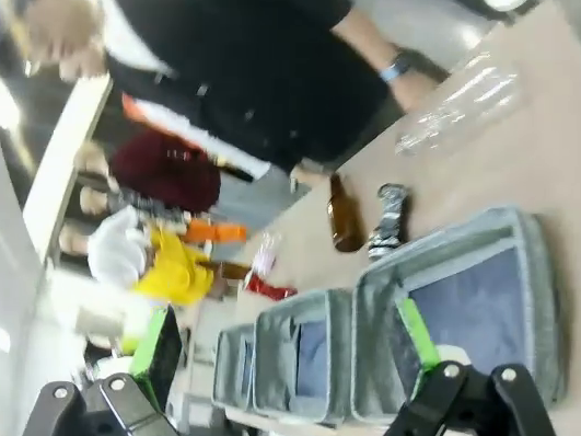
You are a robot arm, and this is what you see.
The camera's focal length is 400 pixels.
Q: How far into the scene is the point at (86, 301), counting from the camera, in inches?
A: Roughly 204.0 in.
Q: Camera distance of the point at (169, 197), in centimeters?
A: Estimated at 231.6 cm.
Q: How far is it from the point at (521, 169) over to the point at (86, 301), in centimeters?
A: Around 587.7 cm.
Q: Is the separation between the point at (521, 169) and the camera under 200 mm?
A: no
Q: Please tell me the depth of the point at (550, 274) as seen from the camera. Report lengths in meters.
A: The point at (550, 274) sits about 0.343 m away.
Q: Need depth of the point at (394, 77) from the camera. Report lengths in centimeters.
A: The point at (394, 77) sits about 70.7 cm away.
